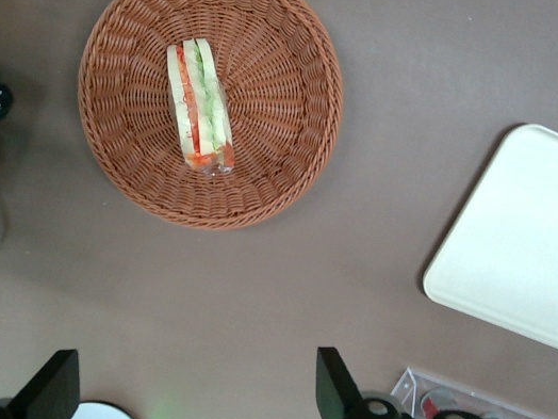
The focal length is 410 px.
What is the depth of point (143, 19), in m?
0.457
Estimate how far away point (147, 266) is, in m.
0.580
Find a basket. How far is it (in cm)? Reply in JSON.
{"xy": [281, 159], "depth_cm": 51.7}
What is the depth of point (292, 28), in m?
0.450
